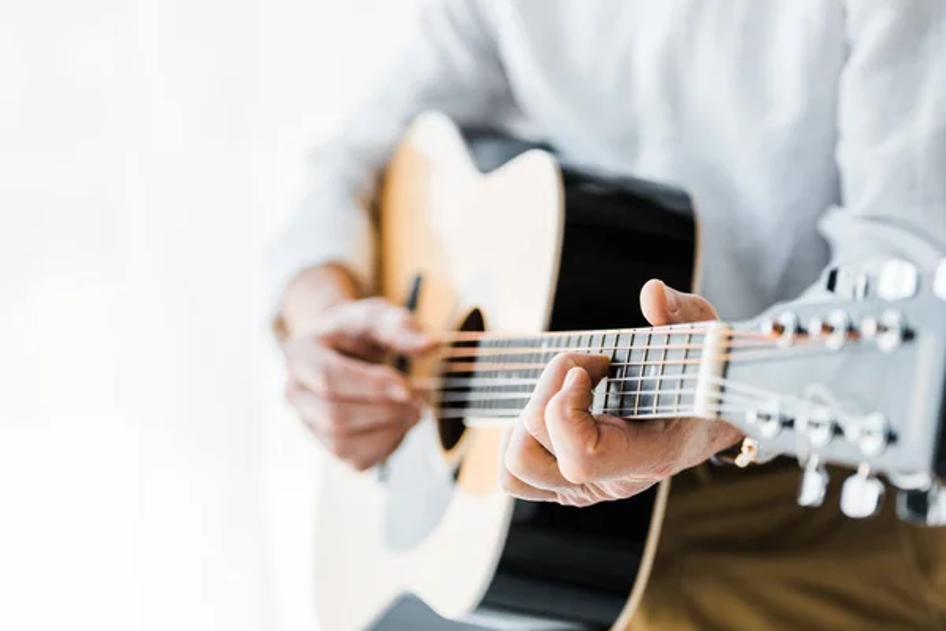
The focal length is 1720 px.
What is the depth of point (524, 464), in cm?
102.1
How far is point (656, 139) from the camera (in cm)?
132.1
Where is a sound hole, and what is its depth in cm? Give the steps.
Location: (450, 420)
Opposite edges: (445, 450), (473, 309)
Size in the image = sqrt((473 - 445)^2 + (450 - 309)^2) = 144 px
Real size ≈ 11.2 cm
Distance = focal length * real size / size in the image = 1720 * 11.2 / 144 = 133.8 cm
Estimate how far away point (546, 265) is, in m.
1.244
